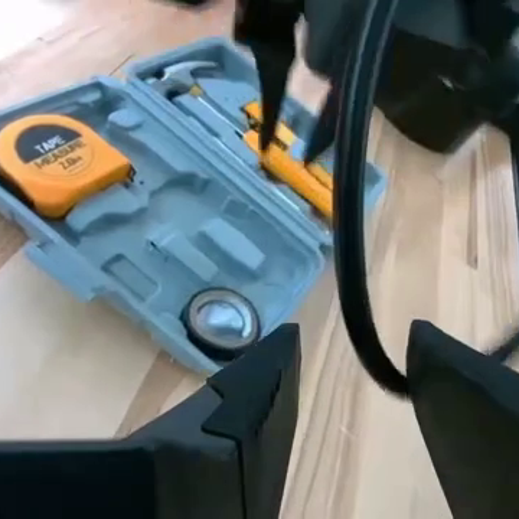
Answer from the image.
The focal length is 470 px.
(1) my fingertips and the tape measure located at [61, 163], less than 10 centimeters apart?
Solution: no
